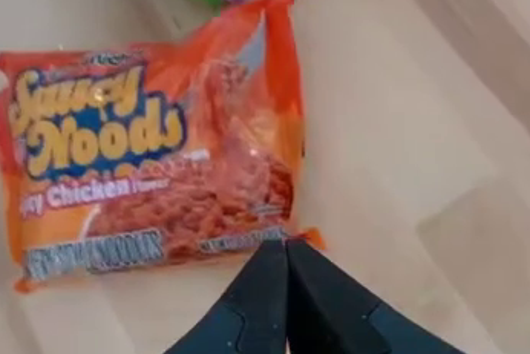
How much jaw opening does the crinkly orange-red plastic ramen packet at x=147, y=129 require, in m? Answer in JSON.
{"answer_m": 0.096}
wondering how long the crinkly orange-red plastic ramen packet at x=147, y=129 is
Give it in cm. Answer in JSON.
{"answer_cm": 13.9}
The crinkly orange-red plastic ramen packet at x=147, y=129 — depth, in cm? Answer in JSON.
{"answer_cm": 20.3}
